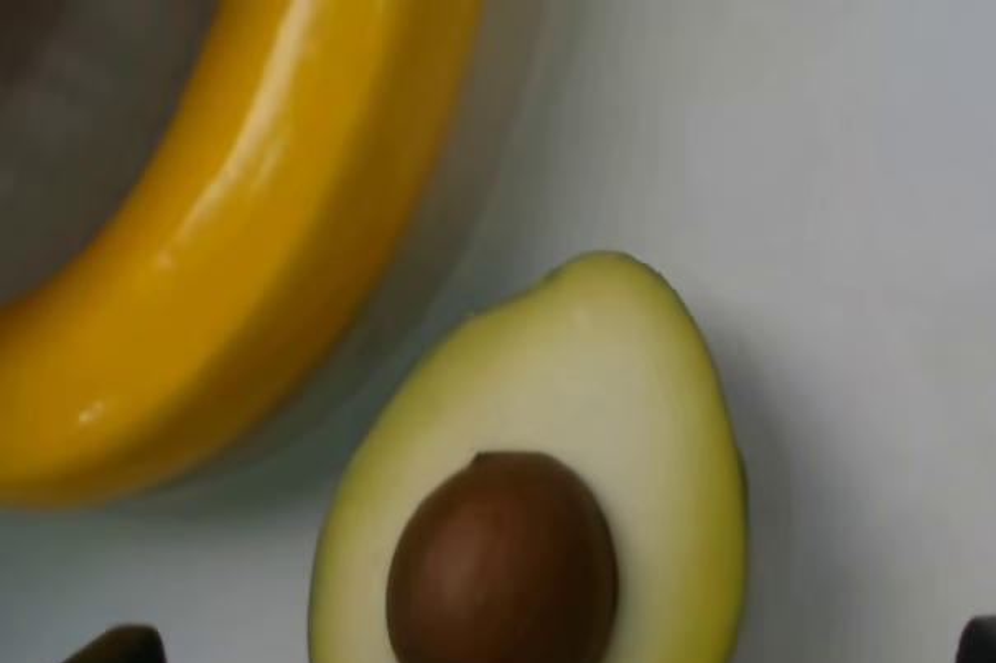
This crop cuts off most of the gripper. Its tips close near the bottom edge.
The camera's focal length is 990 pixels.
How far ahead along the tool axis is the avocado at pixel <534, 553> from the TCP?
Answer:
0.4 inches in the pointing direction.
